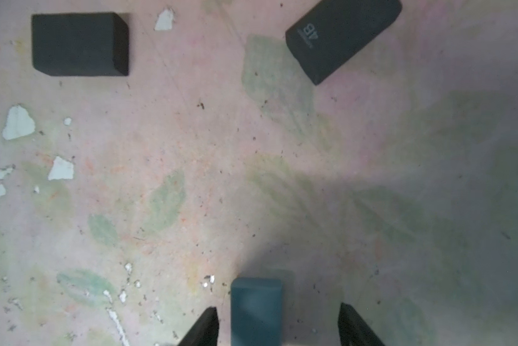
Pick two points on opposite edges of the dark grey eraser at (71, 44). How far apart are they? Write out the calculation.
Physical size ≈ 4.6 cm
Endpoints: (31, 44), (129, 44)
Apparent size = 129 - 31 = 98 px
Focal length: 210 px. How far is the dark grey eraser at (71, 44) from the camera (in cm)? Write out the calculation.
Depth = focal length * physical size / apparent size = 210 * 4.6 / 98 = 9.9 cm
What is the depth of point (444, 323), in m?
0.101
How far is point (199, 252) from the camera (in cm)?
11.2
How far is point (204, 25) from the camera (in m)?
0.106
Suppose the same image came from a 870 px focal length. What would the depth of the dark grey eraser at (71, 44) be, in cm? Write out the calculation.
Depth = focal length * physical size / apparent size = 870 * 4.6 / 98 = 40.8 cm
